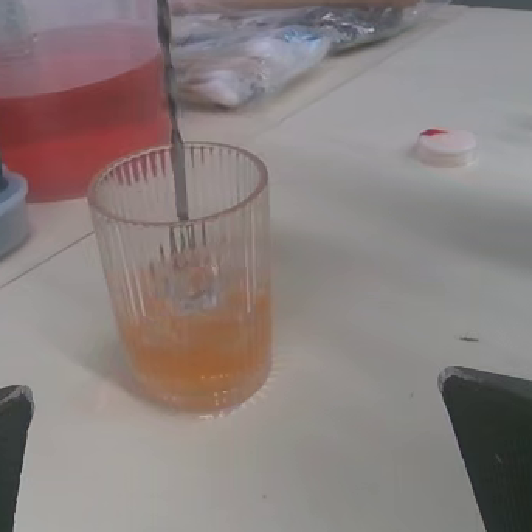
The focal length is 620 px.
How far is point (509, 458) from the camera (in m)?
0.08
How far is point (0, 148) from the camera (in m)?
0.41
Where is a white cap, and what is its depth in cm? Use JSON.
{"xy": [445, 148], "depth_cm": 40.0}
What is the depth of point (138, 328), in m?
0.24
